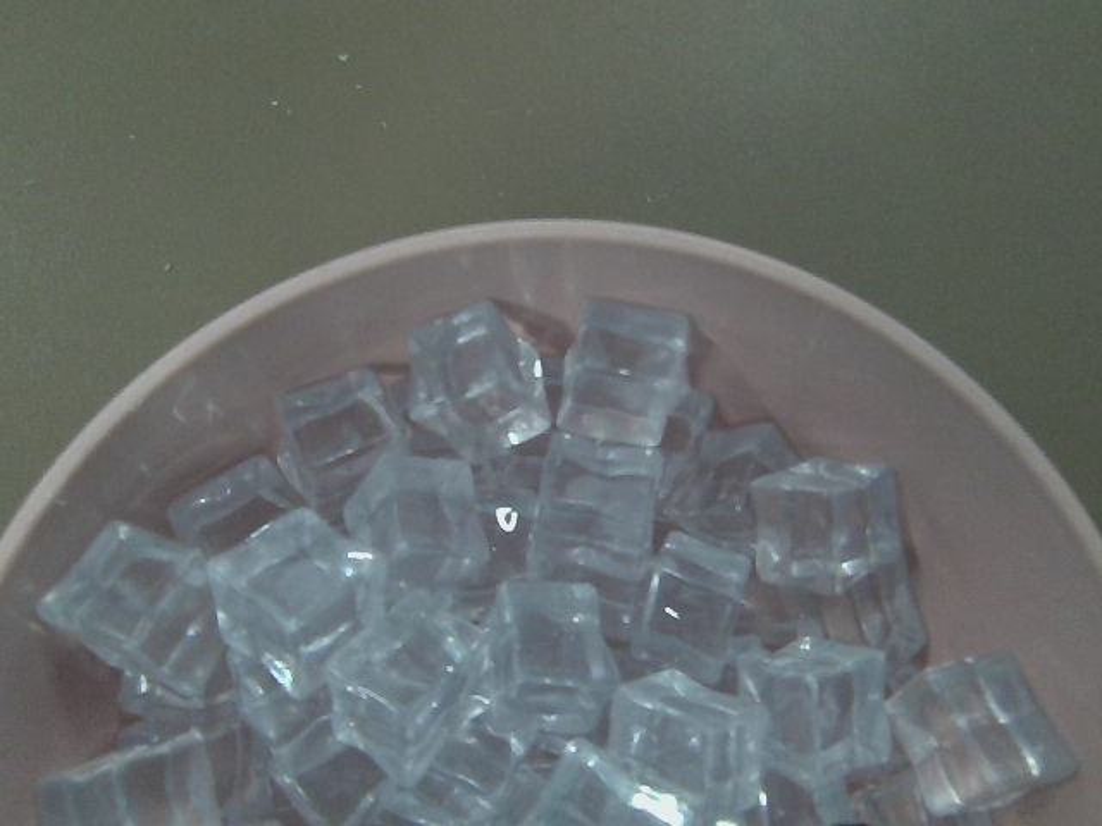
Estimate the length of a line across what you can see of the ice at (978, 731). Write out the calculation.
Real size ≈ 2.7 cm
Edge pixels: (911, 761), (1039, 705)
Apparent size = √((1039 - 911)² + (761 - 705)²) = 140 px
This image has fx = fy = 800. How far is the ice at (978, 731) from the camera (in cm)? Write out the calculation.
Depth = focal length × real size / apparent size = 800 × 2.7 / 140 = 15.4 cm
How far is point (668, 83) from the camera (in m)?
0.251
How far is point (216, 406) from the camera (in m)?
0.151
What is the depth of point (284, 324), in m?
0.142
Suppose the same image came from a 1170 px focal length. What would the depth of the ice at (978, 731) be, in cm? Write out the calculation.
Depth = focal length × real size / apparent size = 1170 × 2.7 / 140 = 22.6 cm
